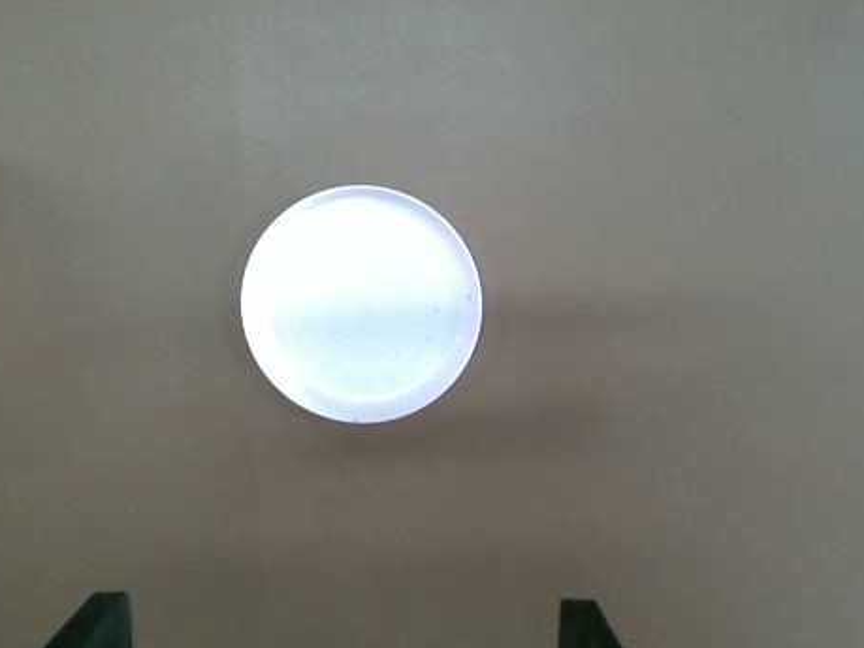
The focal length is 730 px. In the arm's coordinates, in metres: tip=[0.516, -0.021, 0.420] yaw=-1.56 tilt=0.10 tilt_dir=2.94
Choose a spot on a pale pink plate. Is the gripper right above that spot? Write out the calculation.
Pale pink plate: at (362, 302)
Spot straight below the gripper: (391, 314)
Offset right in the image ~ -0.023 m
Offset up in the image ~ 0.010 m
Image right, in the arm's axes = (cos(yaw), sin(yaw)) = (cos(-1.56), sin(-1.56)) = (0.011, -1.000)
Image up, in the arm's axes = (-sin(yaw), cos(yaw)) = (1.000, 0.011)
Move = offset right * image right + offset up * image up = -0.023 * (0.011, -1.000) + 0.010 * (1.000, 0.011) = (0.010, 0.023) m
New position = tip + move = (0.516, -0.021) + (0.010, 0.023) = (0.526, 0.002) m
Length of the move = sqrt(0.010**2 + 0.023**2) = 0.025 m
Lined up (within 0.02 m)? 0.025 >= 0.02, so no
